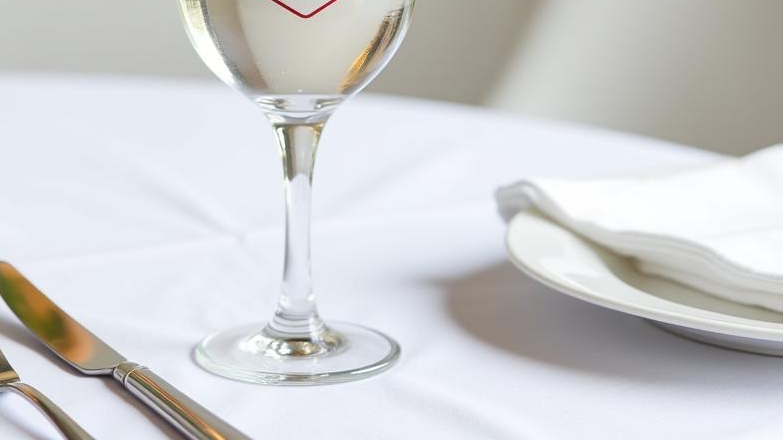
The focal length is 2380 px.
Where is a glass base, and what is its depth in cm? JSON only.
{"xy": [298, 355], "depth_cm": 76.5}
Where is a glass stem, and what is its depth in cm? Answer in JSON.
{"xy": [297, 236], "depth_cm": 77.0}
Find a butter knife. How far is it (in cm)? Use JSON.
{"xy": [128, 374], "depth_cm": 73.9}
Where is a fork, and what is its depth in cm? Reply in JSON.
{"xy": [10, 379], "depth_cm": 74.2}
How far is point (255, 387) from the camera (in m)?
0.74
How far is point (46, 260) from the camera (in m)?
0.88
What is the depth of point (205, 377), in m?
0.75
